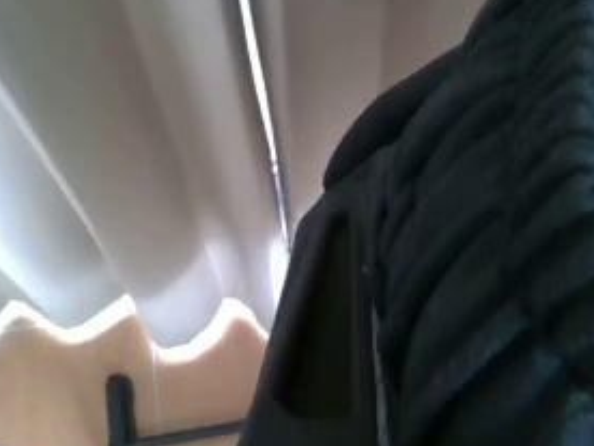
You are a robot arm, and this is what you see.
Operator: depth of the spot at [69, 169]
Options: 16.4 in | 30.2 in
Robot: 30.2 in
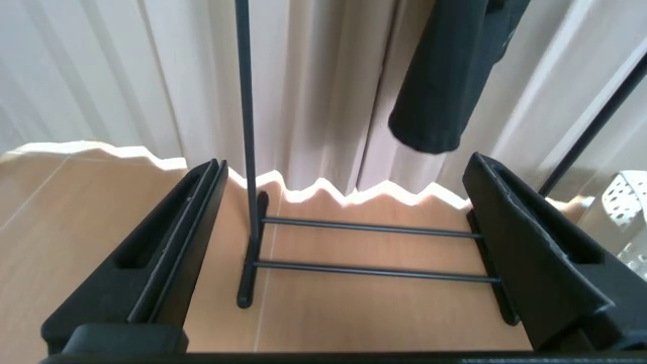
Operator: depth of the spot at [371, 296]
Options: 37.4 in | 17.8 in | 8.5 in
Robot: 37.4 in
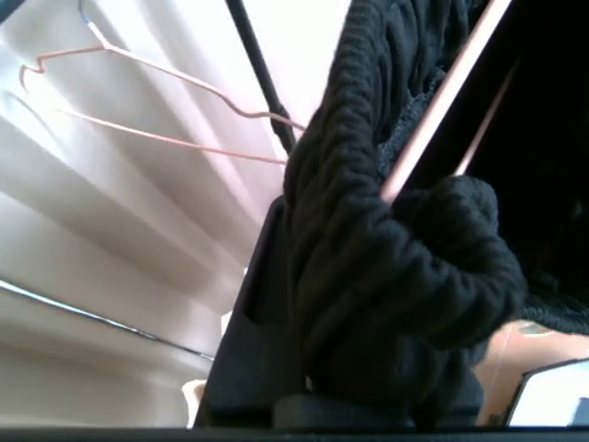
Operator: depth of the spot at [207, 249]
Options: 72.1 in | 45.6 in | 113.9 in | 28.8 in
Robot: 45.6 in
